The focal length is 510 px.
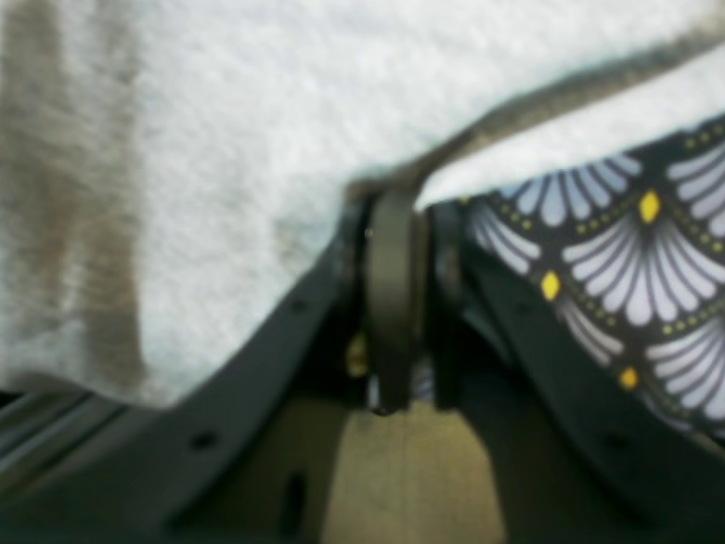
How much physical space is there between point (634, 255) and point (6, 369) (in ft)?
0.523

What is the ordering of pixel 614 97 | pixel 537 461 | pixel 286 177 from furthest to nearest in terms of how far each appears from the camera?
pixel 286 177
pixel 614 97
pixel 537 461

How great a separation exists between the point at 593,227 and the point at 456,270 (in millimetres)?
33

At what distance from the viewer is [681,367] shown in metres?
0.102

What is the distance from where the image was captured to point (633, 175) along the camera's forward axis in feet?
0.305

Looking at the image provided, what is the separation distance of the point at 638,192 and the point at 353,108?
0.060 metres

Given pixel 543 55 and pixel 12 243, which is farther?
pixel 12 243

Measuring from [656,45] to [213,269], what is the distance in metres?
0.108

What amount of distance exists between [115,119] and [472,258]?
9.1 centimetres

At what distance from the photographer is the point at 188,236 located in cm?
13.1

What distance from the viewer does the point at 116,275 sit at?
13.9cm

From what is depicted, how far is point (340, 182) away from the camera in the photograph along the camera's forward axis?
113 millimetres

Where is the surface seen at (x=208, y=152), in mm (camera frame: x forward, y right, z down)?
(121, -35, -27)

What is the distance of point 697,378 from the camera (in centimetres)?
10.1

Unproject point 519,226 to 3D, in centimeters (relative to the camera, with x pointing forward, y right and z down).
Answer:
(10.3, 3.3, -1.0)

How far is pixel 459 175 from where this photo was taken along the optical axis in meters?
0.097

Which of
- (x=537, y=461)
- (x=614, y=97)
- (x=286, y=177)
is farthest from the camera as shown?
(x=286, y=177)

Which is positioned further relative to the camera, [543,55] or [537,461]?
[543,55]

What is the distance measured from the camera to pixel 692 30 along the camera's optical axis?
8.2 cm

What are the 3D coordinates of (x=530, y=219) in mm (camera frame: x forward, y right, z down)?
(102, 35, -11)

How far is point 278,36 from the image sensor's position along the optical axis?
107mm

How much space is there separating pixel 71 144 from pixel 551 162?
111 mm
